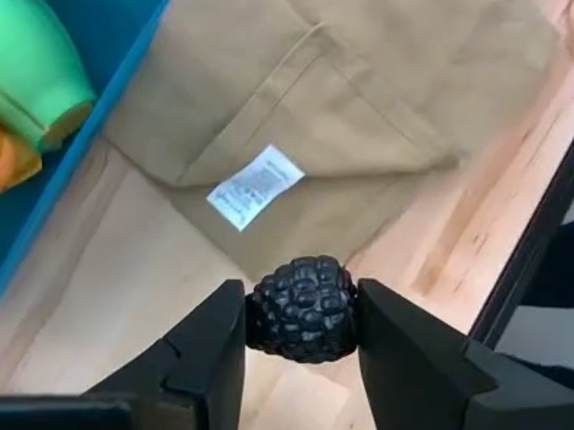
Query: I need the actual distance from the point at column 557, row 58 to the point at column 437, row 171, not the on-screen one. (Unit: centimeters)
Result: 10.9 cm.
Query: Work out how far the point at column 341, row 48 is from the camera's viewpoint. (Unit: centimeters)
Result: 25.3 cm.
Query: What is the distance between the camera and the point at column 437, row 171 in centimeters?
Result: 27.5 cm.
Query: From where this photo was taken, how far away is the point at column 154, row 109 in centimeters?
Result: 23.0 cm.
